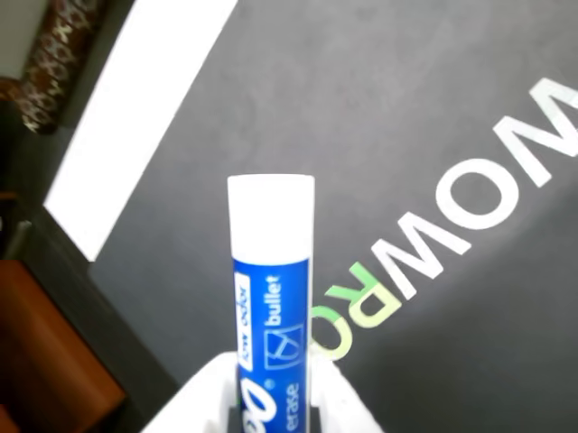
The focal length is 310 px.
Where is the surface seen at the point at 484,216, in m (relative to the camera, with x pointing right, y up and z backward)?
(0.111, 0.003, -0.176)

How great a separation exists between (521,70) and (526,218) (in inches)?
3.04

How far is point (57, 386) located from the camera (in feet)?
4.563

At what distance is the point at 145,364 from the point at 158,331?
3.956ft

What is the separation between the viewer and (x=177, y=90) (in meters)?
0.238

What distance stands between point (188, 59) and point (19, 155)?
5.299 feet

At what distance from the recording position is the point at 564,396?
0.571 ft

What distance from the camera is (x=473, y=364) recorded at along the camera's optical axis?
0.191m

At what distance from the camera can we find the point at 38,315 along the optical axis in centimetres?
137.4

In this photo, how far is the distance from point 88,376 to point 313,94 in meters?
1.613

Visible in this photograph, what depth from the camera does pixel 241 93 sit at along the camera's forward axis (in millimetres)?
219

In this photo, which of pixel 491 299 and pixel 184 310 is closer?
pixel 491 299

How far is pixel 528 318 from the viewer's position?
176mm

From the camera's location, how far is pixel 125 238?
284 mm

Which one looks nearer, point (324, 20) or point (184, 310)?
point (324, 20)

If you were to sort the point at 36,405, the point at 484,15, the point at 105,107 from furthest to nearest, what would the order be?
the point at 36,405
the point at 105,107
the point at 484,15

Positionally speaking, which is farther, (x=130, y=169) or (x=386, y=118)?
(x=130, y=169)

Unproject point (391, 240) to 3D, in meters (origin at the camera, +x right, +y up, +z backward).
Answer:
(0.066, -0.012, -0.197)

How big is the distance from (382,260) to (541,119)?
0.112 metres

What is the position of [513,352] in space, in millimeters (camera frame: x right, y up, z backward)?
(131, -77, -181)

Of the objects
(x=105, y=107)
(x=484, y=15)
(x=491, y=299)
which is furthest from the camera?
(x=105, y=107)

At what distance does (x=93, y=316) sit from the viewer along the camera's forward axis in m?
1.347

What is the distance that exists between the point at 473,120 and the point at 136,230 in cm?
26.5
